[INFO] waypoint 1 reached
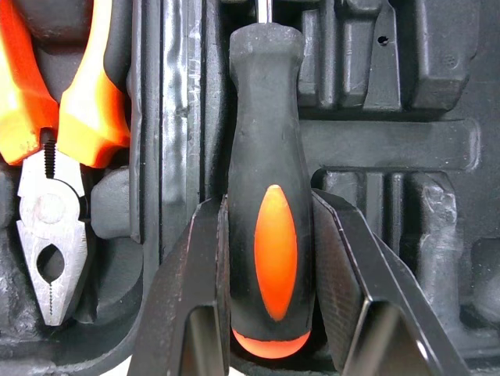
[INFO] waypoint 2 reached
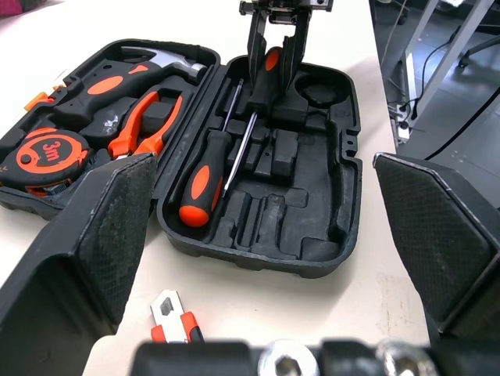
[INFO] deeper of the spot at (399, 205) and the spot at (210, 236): The spot at (210, 236)
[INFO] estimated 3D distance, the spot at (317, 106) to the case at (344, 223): 0.154 metres
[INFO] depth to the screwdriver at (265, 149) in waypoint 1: 0.080 metres
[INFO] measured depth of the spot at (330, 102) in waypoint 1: 0.104 metres
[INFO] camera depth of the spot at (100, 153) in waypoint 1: 0.109 metres
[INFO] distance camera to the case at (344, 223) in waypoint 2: 0.221 metres
